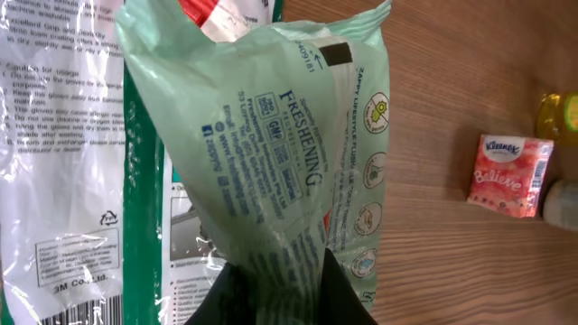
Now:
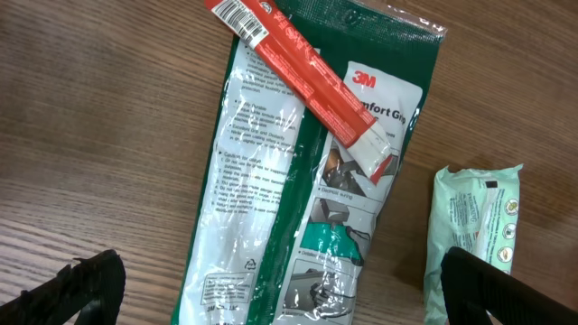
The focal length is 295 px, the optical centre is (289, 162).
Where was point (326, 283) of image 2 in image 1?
hidden
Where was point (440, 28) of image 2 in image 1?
out of view
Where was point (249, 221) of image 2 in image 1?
[87, 161]
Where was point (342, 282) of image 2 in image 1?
hidden
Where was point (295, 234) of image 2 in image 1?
[161, 166]
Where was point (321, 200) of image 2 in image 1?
hidden
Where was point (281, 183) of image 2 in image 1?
[119, 101]
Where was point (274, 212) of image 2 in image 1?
[121, 143]
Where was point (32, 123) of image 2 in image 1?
out of view
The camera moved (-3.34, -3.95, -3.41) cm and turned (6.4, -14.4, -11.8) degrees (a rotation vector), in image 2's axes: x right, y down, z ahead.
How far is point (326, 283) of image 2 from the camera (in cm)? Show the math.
Match in image 1: hidden, so can't triangulate
Depth ≈ 20.9 cm
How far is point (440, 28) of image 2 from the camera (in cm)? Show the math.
Match in image 1: out of view, so can't triangulate
Depth ≈ 21.4 cm
